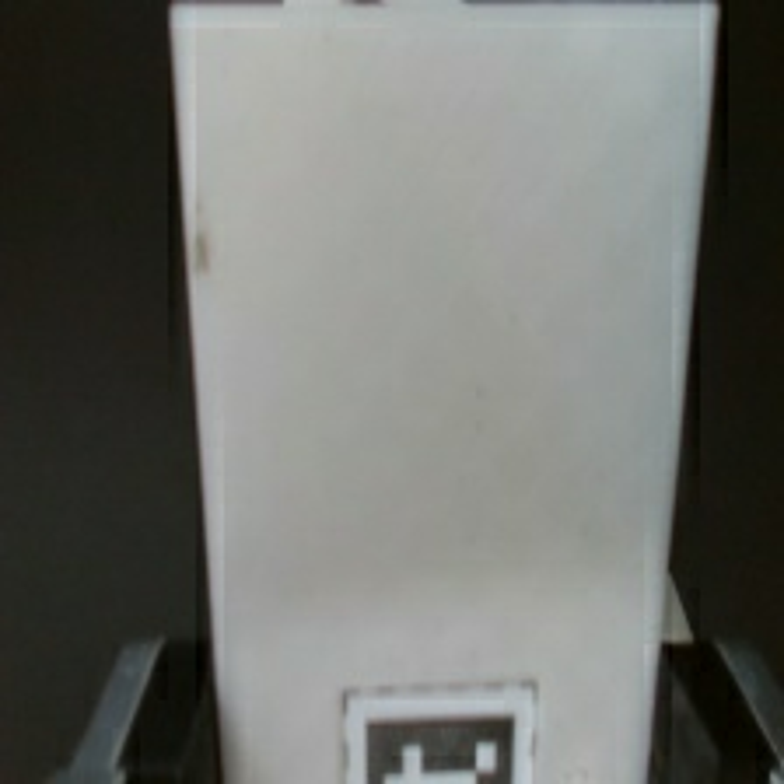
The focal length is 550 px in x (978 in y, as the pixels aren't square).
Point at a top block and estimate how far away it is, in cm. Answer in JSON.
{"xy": [421, 351], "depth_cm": 5.5}
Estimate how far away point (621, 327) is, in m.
0.064
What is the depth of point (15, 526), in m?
0.291
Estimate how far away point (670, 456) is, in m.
0.066
